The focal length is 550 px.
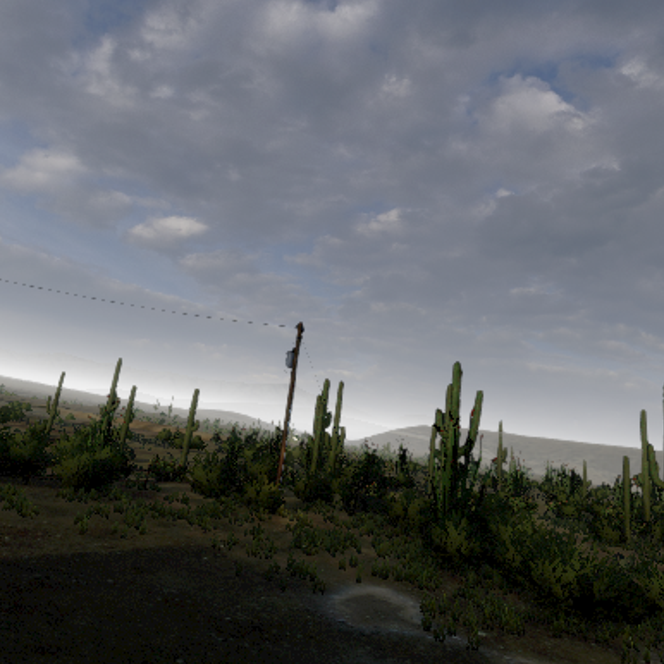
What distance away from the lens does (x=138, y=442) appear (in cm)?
7456

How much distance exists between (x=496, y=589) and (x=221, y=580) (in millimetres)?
8936

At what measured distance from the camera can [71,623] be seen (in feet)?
30.3

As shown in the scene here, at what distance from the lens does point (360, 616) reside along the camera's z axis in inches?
504

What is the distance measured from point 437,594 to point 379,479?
36.2m

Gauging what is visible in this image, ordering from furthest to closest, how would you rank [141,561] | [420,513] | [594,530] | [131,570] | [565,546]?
[594,530]
[420,513]
[565,546]
[141,561]
[131,570]

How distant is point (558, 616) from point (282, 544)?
8.28 meters

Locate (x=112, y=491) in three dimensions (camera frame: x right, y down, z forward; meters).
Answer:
(-8.20, 5.76, 21.02)

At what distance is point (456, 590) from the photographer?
15850 mm

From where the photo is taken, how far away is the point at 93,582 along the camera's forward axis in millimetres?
11465

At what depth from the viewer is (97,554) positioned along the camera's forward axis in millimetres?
13648

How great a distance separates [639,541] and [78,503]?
33.6 metres

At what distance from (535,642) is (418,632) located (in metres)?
2.89

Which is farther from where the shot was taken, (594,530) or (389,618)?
(594,530)

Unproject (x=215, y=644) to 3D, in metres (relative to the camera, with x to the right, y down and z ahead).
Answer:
(-1.92, 4.94, 9.58)

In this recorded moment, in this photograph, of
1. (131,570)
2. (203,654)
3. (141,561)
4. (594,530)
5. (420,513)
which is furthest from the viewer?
(594,530)

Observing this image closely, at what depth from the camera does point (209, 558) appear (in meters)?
15.5

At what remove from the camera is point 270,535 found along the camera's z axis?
65.5ft

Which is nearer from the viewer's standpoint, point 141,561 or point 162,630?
point 162,630

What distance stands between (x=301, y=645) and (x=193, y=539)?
8.09 metres

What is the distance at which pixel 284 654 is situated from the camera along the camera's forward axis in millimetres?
9801

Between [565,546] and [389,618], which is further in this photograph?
[565,546]

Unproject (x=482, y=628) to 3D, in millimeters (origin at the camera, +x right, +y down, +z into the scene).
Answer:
(3277, 6465, 13522)
